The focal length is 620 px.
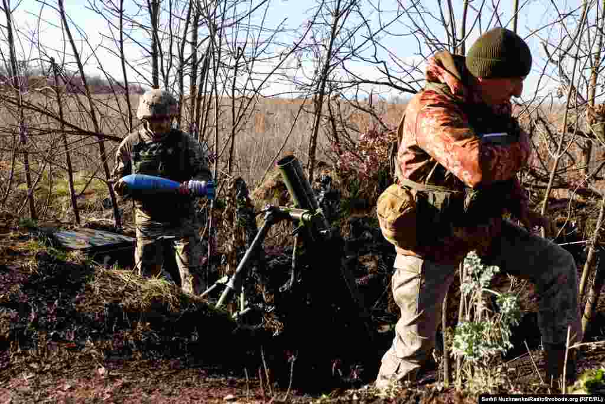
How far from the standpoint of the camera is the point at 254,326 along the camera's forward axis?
4309 mm

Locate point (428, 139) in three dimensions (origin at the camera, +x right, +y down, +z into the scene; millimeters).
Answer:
(477, -238, 2354)

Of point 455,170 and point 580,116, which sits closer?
point 455,170

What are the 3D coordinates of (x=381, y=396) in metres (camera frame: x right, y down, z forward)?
(0.29, 0.71, 2.27)

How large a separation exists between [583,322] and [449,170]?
2125 mm

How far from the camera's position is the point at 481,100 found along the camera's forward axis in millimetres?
2531

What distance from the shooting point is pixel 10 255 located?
4.30 metres

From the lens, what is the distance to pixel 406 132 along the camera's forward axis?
2.55 meters

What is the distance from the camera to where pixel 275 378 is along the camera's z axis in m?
4.11

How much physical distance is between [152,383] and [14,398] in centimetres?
67

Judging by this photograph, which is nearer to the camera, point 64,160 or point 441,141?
point 441,141

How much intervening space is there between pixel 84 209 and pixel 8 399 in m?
5.15

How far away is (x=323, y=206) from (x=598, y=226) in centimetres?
190

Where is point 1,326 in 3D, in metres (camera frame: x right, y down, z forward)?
(-1.74, 0.72, 3.58)

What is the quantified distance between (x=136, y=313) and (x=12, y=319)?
710 mm

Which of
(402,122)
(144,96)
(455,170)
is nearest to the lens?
(455,170)

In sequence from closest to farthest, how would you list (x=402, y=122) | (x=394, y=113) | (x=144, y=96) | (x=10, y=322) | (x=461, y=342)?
1. (x=461, y=342)
2. (x=402, y=122)
3. (x=10, y=322)
4. (x=144, y=96)
5. (x=394, y=113)

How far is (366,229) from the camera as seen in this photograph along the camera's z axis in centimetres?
593

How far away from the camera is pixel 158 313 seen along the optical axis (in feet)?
13.0

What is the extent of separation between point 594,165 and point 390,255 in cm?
188

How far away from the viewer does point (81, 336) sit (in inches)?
143

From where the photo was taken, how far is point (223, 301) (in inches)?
168

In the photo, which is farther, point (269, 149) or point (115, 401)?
point (269, 149)
